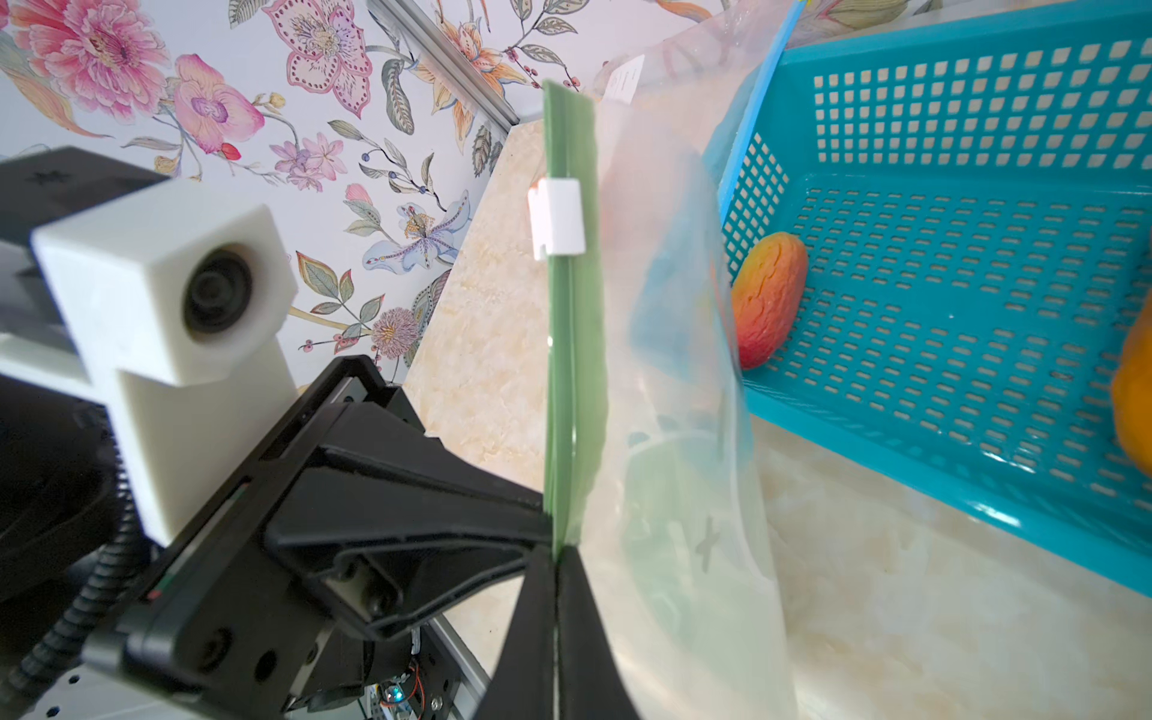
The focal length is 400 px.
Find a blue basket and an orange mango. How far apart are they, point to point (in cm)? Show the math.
Blue basket: pixel (950, 156), depth ≈ 30.1 cm
Orange mango: pixel (774, 271), depth ≈ 32.4 cm
Gap in the image plane ≈ 14.2 cm
Depth gap = 32.4 − 30.1 = 2.3 cm
Total distance = √(gap in the image plane² + depth gap²) = √(14.2² + 2.3²) = 14.4 cm
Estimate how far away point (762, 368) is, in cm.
35.3
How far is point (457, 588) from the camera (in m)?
0.13
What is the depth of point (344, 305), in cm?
68.3
